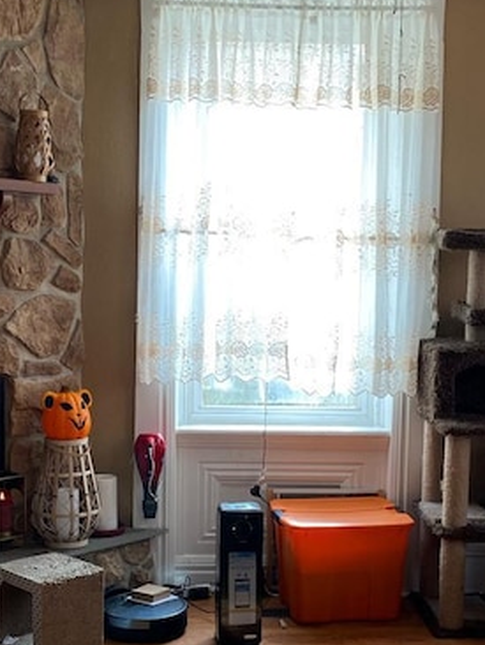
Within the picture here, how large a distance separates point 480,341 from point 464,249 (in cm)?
36

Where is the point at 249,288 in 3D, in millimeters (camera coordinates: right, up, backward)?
(28, 137, -4386)

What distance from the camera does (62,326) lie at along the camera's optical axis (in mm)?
4363

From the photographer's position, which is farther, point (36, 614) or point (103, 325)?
point (103, 325)

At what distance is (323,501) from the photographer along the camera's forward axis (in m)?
4.40

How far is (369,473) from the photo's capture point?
455cm

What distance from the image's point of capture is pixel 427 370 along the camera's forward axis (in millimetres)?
4238

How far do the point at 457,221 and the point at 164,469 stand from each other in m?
1.61

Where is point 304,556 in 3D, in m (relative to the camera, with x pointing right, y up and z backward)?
(0.24, -0.92, -4.11)

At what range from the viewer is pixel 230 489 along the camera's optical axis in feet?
14.9

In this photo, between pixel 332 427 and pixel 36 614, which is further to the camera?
pixel 332 427

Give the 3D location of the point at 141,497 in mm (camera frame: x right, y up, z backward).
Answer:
(-427, -746, -4434)

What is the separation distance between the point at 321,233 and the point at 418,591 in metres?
1.60

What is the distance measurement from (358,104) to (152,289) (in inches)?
44.1

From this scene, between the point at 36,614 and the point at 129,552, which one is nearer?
the point at 36,614

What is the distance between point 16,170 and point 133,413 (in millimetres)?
1104

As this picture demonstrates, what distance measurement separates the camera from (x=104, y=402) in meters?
4.48

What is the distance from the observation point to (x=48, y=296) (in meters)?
4.32

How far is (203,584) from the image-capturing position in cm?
449

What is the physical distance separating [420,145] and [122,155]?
122 centimetres

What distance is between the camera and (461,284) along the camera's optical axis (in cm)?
450
